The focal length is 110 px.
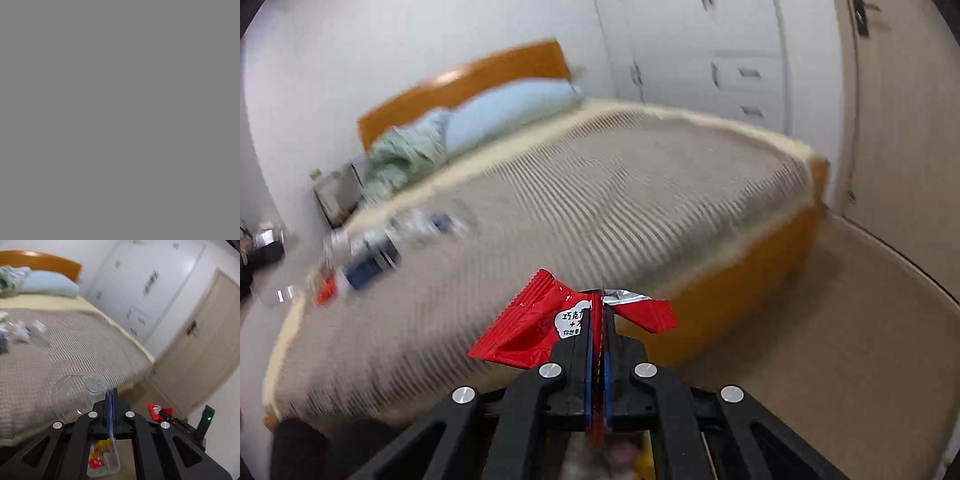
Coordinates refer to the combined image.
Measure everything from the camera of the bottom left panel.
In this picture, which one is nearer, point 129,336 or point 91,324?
point 91,324

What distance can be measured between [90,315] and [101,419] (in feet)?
3.563

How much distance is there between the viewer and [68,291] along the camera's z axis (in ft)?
3.848

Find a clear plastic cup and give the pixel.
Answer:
(79, 393)

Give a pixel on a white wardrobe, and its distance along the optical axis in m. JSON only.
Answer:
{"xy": [130, 282], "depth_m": 1.534}

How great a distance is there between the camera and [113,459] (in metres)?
0.469

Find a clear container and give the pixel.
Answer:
(105,459)

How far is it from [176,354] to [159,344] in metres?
0.267

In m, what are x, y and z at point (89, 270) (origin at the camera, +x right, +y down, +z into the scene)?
(-0.568, -1.860, 1.757)

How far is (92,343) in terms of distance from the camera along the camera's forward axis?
2.172 feet

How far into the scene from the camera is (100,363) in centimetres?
54.4

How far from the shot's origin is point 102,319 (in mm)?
1064

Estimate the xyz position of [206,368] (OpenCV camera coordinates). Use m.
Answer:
(1.090, 0.091, 1.123)

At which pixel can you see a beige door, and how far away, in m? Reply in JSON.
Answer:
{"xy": [204, 343], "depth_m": 1.107}

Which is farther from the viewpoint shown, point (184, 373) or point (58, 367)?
point (184, 373)

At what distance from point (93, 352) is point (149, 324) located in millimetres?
1175

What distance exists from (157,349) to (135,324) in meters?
0.493

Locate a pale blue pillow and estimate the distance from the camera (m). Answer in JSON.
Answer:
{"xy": [49, 286], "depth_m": 0.940}

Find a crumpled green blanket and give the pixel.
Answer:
(1, 280)

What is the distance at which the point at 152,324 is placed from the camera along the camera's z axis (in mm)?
1486

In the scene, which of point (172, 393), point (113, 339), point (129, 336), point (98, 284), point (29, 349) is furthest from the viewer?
point (98, 284)

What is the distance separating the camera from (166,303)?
1.308 m

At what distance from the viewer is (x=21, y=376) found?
0.818 feet
